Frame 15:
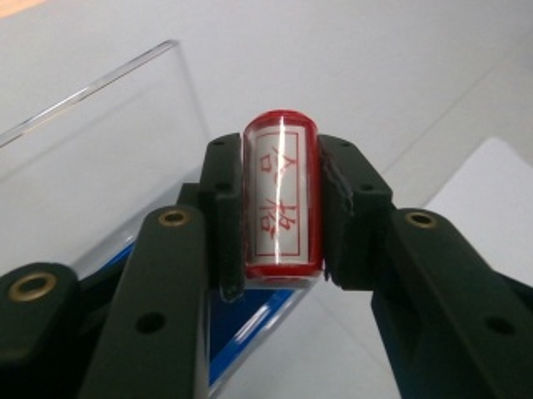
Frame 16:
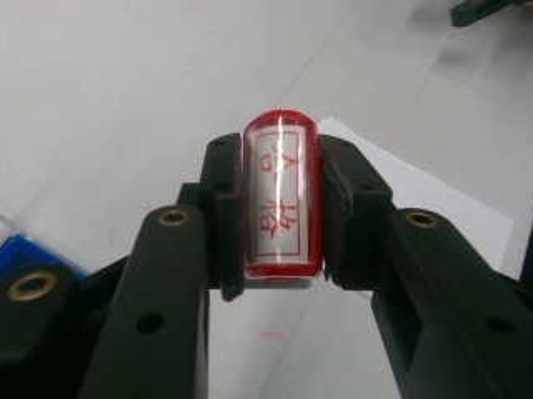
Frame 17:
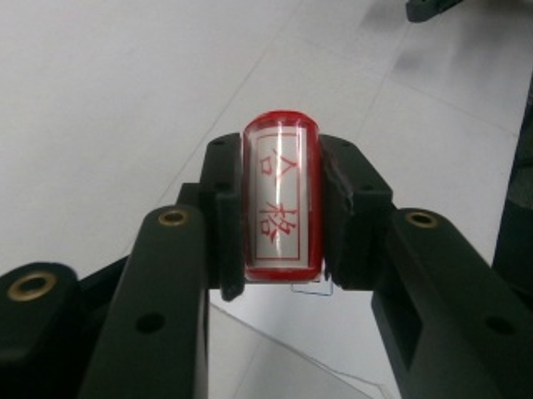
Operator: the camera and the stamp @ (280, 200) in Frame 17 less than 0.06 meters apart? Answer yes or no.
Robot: No.
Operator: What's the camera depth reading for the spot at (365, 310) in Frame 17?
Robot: Approximately 0.208 meters.
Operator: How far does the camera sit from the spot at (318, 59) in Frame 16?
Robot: Approximately 0.310 meters.
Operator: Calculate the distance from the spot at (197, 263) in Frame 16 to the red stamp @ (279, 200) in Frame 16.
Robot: Approximately 0.038 meters.
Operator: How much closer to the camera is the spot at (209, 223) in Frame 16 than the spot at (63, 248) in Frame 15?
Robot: 0.119 meters.
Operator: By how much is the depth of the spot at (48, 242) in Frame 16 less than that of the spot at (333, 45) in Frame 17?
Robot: 0.084 meters.
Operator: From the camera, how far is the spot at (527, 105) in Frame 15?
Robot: Approximately 0.314 meters.
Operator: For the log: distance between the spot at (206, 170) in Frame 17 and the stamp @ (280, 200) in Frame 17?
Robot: Approximately 0.022 meters.
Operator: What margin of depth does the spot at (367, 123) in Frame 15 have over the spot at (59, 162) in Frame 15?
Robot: Approximately 0.051 meters.
